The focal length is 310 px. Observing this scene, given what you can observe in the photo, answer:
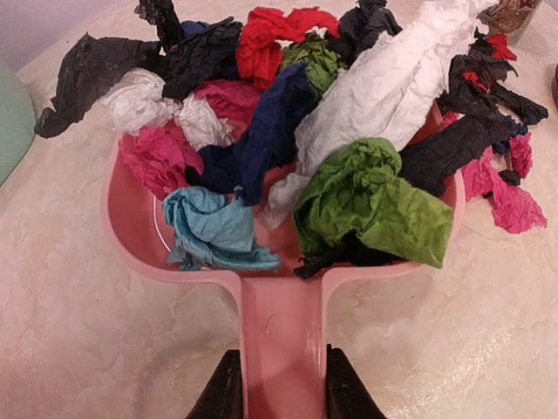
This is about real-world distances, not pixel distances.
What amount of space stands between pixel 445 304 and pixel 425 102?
137 mm

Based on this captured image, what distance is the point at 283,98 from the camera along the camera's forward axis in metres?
0.10

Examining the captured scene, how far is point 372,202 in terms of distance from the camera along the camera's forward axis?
3.26 inches

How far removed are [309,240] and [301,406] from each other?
0.05 m

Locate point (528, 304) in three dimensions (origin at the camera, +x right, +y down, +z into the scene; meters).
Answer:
(0.175, 0.066, 0.160)

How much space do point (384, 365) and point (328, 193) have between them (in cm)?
13.0

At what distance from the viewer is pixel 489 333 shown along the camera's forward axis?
15.8 centimetres

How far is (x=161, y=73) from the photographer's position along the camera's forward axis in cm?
11.3

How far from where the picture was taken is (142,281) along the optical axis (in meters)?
0.20

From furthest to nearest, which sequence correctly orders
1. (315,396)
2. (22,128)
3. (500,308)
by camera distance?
(22,128) → (500,308) → (315,396)

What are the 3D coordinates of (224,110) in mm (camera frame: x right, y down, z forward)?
(-22, -40, 120)

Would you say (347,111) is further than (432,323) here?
No

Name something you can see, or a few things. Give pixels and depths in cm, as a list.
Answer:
- table (78, 332): 18.6 cm
- pink dustpan (139, 227): 12.0 cm

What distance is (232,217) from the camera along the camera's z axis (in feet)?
0.32

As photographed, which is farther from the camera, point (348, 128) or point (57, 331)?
point (57, 331)

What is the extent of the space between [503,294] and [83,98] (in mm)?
262

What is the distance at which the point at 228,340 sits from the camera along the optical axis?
17.8 centimetres

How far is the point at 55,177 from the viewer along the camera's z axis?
24.6 cm
